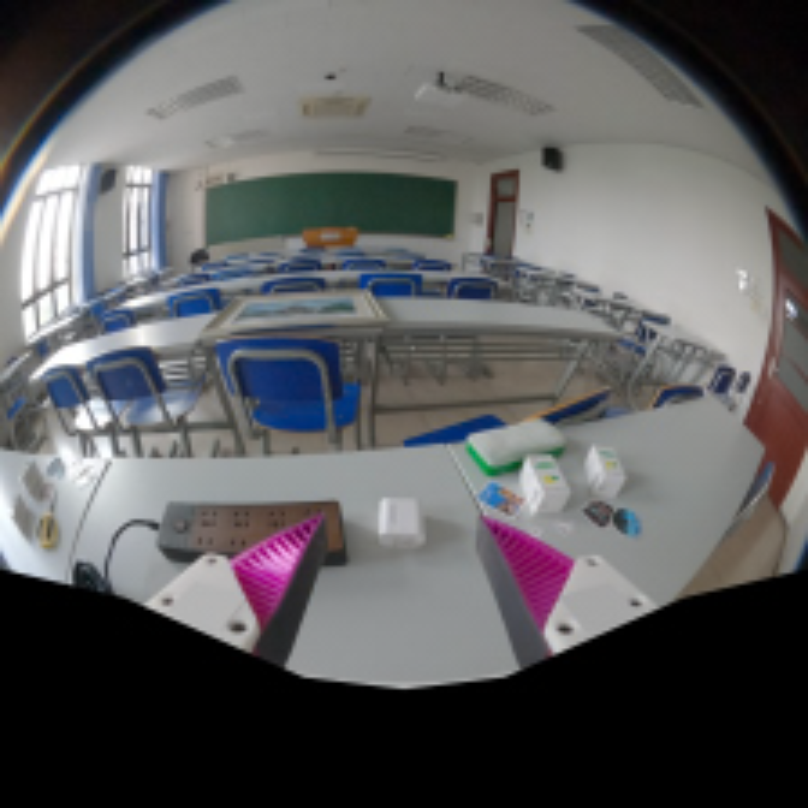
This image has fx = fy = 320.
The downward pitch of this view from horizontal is 31°.
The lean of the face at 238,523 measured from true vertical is 89°.
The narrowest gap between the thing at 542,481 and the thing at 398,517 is 0.145 m.
